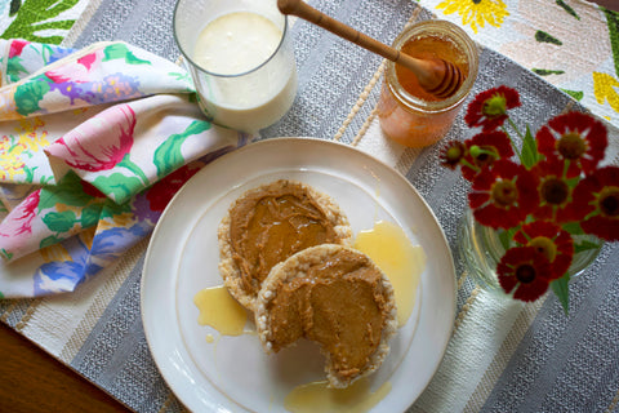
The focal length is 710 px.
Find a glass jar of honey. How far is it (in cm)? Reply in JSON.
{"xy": [408, 93], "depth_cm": 44.4}
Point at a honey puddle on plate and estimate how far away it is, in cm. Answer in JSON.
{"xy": [395, 262], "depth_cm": 47.6}
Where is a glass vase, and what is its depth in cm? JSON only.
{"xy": [493, 249], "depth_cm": 40.5}
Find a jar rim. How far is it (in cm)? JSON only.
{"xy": [453, 36], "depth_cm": 44.6}
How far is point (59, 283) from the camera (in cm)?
49.0
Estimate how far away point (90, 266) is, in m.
0.49
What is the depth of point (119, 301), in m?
0.49
